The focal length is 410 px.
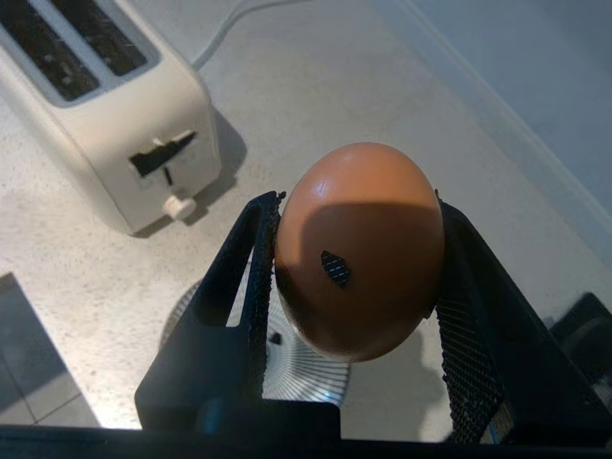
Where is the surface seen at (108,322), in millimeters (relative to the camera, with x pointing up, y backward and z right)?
(-93, -412, -197)

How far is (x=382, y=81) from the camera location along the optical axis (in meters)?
0.569

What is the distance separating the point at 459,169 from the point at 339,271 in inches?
19.28

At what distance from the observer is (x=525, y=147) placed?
20.86 inches

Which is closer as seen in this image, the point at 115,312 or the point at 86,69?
the point at 86,69

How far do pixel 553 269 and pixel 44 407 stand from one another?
1.873ft

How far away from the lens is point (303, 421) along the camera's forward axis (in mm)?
60

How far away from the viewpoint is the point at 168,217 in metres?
0.453

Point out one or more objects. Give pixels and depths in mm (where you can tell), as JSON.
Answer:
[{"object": "egg", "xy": [361, 248]}, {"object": "white toaster", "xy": [95, 109], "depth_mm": 306}, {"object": "striped plate", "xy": [287, 370], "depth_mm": 410}]

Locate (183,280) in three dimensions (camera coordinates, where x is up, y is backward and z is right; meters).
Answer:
(-0.053, -0.433, -0.128)

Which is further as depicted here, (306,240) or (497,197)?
(497,197)

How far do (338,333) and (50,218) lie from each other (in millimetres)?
437

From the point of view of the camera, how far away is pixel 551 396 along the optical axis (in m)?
0.065

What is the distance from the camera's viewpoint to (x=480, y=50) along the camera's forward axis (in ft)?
1.704

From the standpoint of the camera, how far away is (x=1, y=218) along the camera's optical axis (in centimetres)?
42.0

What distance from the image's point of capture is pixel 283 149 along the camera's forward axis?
0.506 metres

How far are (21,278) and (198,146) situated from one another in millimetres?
223

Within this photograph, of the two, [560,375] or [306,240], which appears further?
[306,240]
